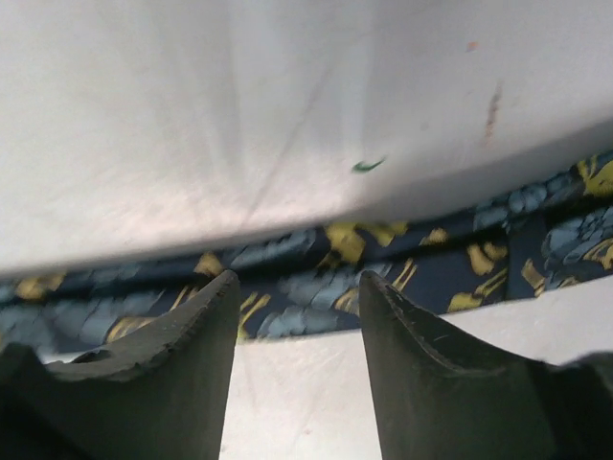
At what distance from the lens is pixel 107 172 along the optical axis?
0.512ft

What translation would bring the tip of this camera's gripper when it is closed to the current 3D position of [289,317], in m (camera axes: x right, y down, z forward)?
(-0.004, 0.019, 0.025)

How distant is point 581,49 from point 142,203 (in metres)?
0.165

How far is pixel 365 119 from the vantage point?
146mm

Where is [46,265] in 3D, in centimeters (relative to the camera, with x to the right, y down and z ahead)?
(-11.6, 1.6, 18.1)

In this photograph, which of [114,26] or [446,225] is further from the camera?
[446,225]

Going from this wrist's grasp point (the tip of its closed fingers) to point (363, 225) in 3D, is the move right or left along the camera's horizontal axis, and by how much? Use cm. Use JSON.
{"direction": "right", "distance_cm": 2.7}

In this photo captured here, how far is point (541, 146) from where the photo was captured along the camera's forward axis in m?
0.152

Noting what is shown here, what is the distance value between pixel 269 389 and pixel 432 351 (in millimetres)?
175

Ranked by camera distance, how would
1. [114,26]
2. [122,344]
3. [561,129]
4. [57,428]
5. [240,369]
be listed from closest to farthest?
[57,428], [122,344], [114,26], [561,129], [240,369]

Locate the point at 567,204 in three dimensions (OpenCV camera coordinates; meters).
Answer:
(0.099, -0.010, 0.156)

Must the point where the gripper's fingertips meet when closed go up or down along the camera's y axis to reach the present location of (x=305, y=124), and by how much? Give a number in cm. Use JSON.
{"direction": "up", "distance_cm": 5.6}

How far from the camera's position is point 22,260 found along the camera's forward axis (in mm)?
179

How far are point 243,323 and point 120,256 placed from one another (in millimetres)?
62

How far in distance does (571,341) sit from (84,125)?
245 millimetres

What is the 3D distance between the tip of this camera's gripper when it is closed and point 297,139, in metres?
0.051

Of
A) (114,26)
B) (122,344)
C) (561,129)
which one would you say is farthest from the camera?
(561,129)

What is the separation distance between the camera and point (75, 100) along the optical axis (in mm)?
141

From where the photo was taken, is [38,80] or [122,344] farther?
[38,80]

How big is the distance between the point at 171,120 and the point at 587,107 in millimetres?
146

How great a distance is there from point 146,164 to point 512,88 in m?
0.134

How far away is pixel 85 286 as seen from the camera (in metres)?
0.181

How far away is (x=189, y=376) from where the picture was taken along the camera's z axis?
0.277 ft

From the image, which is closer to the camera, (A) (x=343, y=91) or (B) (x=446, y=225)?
(A) (x=343, y=91)

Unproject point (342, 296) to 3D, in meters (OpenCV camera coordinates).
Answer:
(0.015, 0.027, 0.170)

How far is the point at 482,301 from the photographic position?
169 mm

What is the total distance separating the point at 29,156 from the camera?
15.2 centimetres
